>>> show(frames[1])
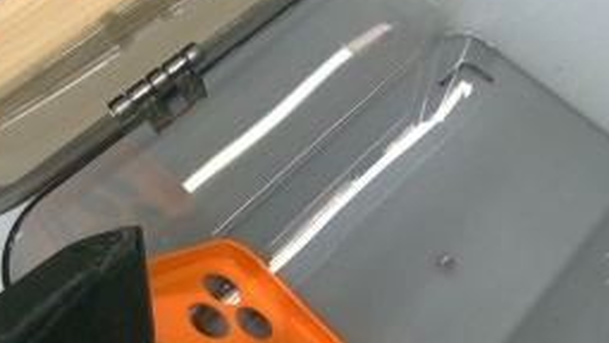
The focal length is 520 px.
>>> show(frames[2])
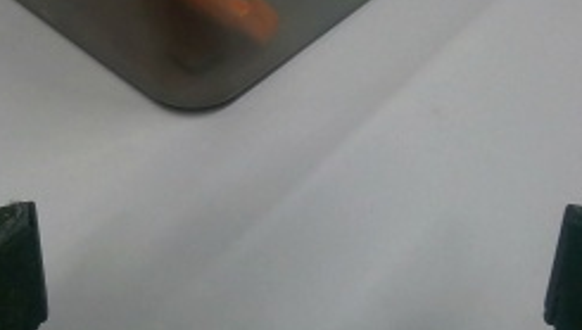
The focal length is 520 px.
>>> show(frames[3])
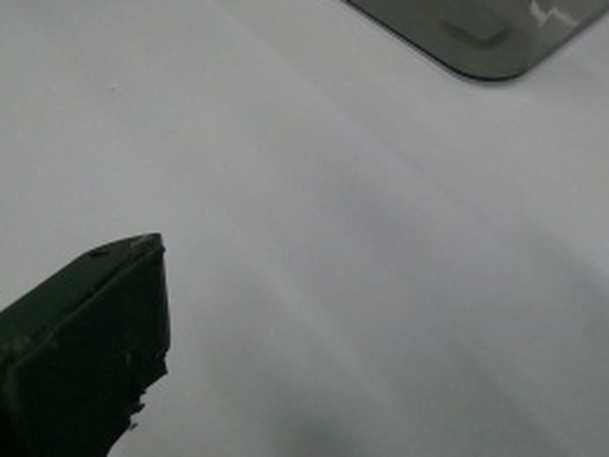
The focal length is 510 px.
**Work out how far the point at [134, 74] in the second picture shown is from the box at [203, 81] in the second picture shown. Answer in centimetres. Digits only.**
2.8

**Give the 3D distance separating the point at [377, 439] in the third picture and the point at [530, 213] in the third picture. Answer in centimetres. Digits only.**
8.0

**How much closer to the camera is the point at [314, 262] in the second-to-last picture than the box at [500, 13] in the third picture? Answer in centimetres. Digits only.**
4.3

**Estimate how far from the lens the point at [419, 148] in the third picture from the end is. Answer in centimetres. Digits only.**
25.0

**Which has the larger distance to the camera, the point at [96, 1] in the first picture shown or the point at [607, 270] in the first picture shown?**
point at [96, 1] in the first picture shown

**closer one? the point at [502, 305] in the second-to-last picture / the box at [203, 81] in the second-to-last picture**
point at [502, 305] in the second-to-last picture

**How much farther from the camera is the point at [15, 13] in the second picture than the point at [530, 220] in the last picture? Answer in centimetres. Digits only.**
6.7

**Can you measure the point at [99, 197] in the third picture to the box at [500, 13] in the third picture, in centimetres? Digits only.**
16.5

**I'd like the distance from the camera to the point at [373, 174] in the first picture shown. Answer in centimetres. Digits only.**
24.4

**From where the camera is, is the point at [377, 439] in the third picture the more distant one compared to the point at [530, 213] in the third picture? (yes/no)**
no

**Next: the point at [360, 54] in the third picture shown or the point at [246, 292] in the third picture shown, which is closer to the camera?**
point at [246, 292] in the third picture shown

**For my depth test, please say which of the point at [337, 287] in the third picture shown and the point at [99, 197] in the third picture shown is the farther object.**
point at [99, 197] in the third picture shown

